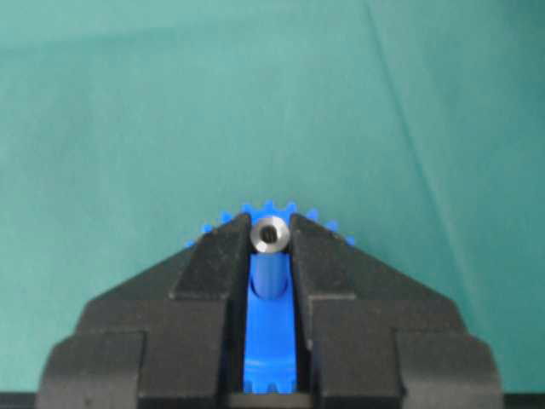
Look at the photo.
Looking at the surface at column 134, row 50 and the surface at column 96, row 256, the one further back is the surface at column 134, row 50.
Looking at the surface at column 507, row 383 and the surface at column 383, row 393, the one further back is the surface at column 507, row 383.
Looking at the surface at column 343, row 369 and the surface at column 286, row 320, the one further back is the surface at column 286, row 320.
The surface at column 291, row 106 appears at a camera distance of 28 centimeters.
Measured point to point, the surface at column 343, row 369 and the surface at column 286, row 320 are 11 centimeters apart.
